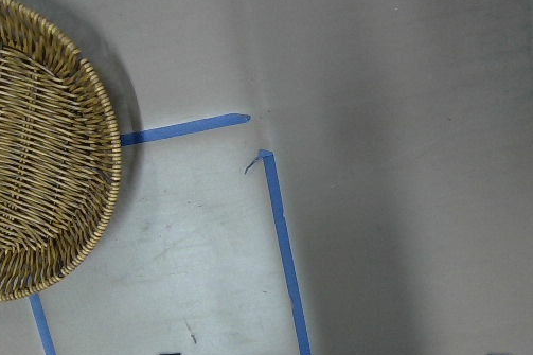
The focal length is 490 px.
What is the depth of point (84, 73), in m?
0.381
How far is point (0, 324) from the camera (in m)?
0.453
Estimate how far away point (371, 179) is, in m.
0.431
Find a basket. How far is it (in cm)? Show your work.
Location: (31, 135)
Edges: (30, 11), (30, 294)
Size in the image = 294 - 11 = 283 px
Physical size ~ 22.3 cm
Distance = focal length * physical size / size in the image = 490 * 22.3 / 283 = 38.6 cm
